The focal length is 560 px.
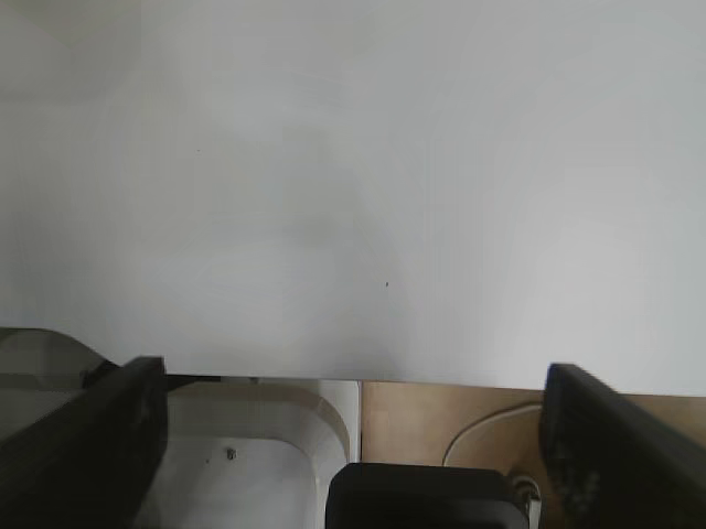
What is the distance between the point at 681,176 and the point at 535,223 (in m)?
0.076

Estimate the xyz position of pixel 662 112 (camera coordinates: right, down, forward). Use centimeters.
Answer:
(15.4, -7.0, 28.8)

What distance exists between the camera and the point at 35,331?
0.330 m

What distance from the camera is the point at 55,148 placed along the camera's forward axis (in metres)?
0.300

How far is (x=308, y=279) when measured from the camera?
309 mm

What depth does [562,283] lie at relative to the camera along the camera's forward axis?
30.4 centimetres

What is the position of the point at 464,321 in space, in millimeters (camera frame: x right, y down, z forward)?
(59, 38, 309)

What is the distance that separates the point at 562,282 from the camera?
304 mm

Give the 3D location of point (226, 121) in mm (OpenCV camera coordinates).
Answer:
(-68, -68, 296)

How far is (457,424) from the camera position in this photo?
1.165 metres

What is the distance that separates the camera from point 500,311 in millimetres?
308

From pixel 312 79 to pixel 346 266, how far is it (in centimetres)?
9.8

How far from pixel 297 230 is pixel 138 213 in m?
0.086

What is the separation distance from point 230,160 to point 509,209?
15.0cm

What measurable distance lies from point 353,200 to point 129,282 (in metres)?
0.132

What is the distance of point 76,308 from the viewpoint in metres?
0.317

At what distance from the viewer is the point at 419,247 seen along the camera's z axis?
30.4 cm

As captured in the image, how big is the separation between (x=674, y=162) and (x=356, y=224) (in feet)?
0.542
